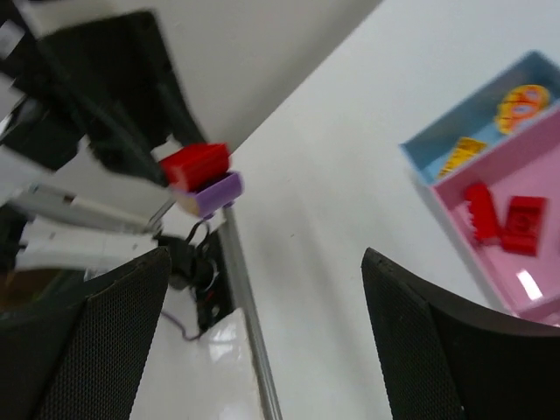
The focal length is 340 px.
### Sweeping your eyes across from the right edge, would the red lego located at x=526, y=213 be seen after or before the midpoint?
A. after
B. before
B.

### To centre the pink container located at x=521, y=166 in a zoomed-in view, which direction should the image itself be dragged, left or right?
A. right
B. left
B.

